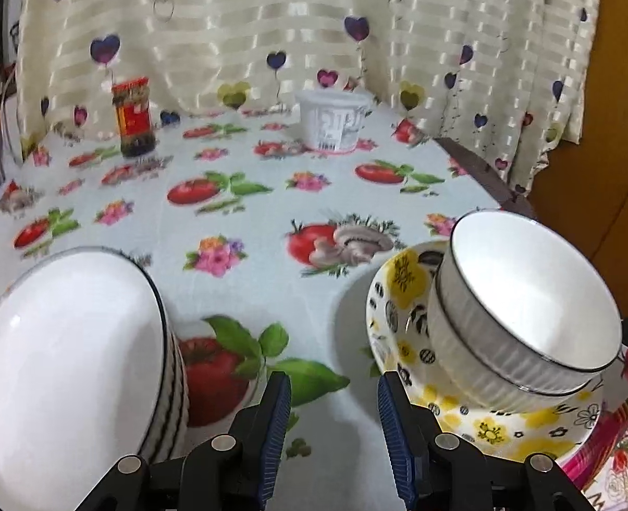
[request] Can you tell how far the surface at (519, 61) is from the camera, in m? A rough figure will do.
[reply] Approx. 0.63 m.
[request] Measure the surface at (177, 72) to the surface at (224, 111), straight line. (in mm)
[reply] Approx. 146 mm.
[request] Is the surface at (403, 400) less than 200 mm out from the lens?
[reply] Yes.
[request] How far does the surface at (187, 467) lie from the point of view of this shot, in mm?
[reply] Approx. 59 mm.
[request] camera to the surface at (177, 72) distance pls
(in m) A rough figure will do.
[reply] Approx. 0.54 m.
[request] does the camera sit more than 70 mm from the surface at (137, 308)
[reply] Yes.
